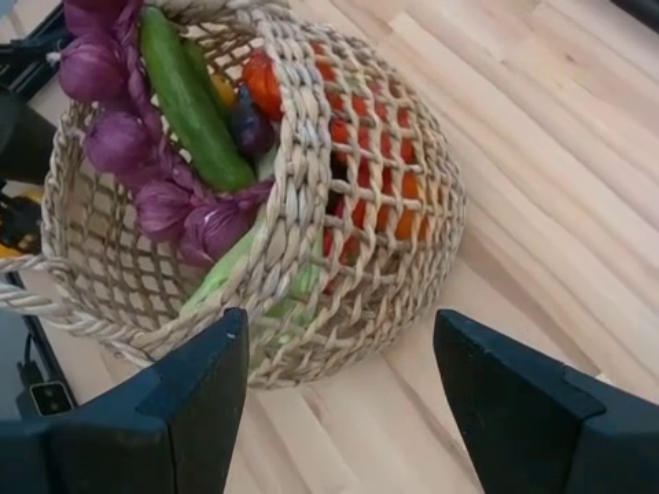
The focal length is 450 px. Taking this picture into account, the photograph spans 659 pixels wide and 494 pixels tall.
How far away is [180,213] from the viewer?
350 mm

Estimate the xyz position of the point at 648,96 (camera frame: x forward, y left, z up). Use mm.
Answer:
(423, -293, 138)

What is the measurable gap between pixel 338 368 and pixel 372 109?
0.19 m

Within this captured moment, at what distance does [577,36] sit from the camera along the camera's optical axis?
0.45 m

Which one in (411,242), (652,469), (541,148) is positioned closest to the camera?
(652,469)

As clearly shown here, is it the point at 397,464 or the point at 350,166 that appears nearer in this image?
the point at 350,166

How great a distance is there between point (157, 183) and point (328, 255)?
0.590 ft

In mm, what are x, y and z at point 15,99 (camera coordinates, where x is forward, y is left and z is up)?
(527, 390, 184)

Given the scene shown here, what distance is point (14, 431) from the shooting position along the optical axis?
1.30 inches

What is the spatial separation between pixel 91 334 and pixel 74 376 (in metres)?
0.35

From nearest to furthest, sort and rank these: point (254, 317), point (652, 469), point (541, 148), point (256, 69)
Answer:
point (652, 469)
point (254, 317)
point (256, 69)
point (541, 148)

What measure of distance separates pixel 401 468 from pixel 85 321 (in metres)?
0.31

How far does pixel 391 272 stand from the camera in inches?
11.76

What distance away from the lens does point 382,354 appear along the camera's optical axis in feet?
1.44

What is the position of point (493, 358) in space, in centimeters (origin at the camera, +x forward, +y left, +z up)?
(8.1, -2.9, -2.0)

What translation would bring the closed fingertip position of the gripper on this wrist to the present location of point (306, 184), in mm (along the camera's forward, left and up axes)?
(132, 17, 53)

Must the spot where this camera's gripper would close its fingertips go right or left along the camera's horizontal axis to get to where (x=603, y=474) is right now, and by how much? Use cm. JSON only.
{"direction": "right", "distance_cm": 3.0}

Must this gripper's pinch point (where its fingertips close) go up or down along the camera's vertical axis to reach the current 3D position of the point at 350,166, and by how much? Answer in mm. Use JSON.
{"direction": "up", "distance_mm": 67}

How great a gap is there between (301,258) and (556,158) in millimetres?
312

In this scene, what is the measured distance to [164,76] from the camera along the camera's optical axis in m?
0.33

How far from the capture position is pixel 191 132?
13.42 inches

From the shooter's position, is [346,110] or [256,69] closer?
[346,110]

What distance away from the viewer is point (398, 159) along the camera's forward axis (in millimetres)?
297

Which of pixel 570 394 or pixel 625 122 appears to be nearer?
pixel 570 394

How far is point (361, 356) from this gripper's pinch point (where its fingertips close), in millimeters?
237

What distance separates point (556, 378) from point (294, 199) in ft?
0.59

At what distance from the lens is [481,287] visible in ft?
1.40
